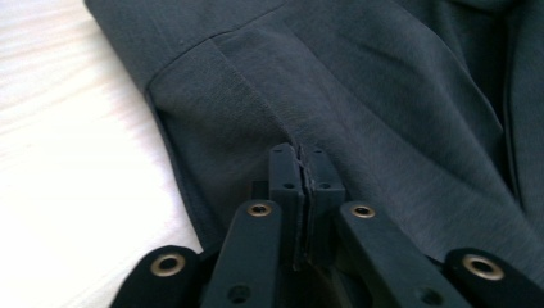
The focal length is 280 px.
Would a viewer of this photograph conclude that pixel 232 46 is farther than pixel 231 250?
Yes

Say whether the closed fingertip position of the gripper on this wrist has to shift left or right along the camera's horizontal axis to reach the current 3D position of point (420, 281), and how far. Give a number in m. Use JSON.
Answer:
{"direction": "right", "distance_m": 0.017}

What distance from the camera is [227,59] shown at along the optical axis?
175 mm

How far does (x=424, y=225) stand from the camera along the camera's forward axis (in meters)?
0.167

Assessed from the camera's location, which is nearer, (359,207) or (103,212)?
(359,207)

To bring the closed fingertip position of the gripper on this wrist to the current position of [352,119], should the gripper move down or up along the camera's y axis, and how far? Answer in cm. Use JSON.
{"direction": "up", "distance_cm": 2.9}

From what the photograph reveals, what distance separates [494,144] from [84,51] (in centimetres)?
32.6

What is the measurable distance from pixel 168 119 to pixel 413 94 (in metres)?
0.168

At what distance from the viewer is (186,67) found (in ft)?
0.574

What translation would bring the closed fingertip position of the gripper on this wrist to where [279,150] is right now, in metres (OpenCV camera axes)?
(-0.007, -0.008, 0.005)

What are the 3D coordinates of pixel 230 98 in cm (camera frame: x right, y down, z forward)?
(-2.4, -3.2, 16.3)

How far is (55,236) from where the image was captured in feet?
0.468

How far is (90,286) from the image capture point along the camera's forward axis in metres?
0.133

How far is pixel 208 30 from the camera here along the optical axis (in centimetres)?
19.2

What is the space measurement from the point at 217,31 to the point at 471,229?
0.208 m

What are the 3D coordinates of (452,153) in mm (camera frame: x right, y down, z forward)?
(122, 0, 185)

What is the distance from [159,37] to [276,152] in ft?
0.419

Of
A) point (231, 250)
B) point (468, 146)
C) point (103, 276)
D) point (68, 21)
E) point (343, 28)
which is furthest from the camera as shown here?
point (68, 21)

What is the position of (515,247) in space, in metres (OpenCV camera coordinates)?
(0.143, 0.055, 0.161)

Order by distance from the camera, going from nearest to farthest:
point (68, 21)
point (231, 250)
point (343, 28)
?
point (231, 250), point (343, 28), point (68, 21)

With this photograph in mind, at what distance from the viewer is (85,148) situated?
6.81 inches

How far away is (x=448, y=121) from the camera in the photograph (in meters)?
0.188

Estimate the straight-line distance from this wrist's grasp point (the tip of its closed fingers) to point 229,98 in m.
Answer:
0.073

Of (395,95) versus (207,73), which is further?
(395,95)

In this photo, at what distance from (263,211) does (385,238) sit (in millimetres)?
31

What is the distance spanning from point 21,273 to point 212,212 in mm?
93

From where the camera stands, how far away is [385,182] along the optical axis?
0.567 ft
